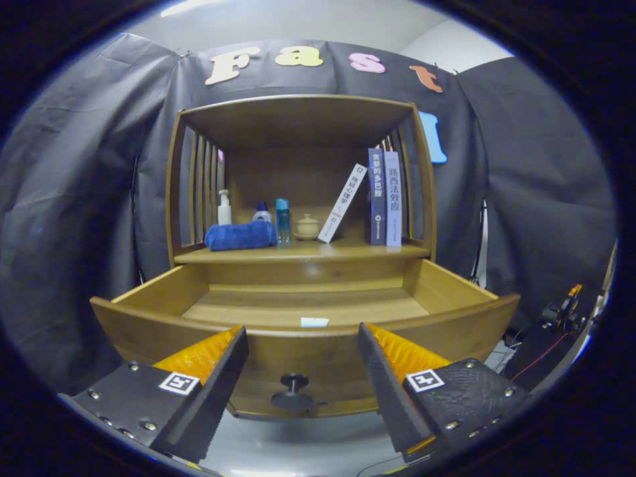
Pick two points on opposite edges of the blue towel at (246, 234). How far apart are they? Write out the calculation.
Real size ≈ 17.3 cm
Edges: (204, 239), (275, 232)
Size in the image = √((275 - 204)² + (239 - 232)²) = 71 px
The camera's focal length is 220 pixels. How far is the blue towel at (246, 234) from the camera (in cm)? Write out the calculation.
Depth = focal length × real size / size in the image = 220 × 17.3 / 71 = 53.6 cm
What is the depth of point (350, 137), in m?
0.61
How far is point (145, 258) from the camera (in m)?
0.66
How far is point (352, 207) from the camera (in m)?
0.74
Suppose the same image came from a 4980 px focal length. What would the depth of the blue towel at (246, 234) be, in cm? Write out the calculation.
Depth = focal length × real size / size in the image = 4980 × 17.3 / 71 = 1213.4 cm
